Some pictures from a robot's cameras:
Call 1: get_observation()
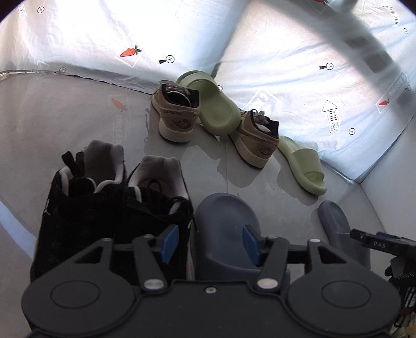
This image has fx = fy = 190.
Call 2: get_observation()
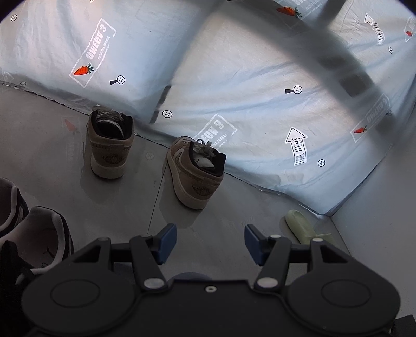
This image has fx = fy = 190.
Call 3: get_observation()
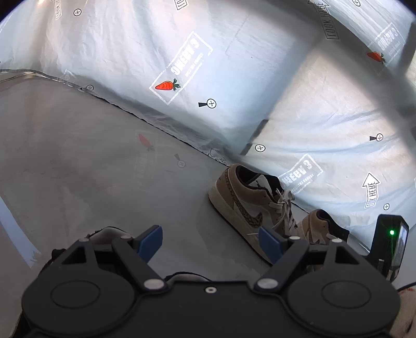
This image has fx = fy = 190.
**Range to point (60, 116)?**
about 34.0 cm

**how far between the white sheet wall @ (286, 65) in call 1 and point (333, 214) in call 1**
about 45.3 cm

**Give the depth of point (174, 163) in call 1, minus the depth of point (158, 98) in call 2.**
-26.4 cm

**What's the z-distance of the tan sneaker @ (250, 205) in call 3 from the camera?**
about 31.0 cm

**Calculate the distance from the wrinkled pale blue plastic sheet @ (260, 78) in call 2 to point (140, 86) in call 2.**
about 33.7 cm

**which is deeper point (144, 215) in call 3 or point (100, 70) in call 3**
point (100, 70) in call 3

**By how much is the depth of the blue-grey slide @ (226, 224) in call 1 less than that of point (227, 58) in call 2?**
15.6 cm

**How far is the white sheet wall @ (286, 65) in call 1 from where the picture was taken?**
about 49.0 cm

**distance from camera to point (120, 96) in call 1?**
about 46.0 cm

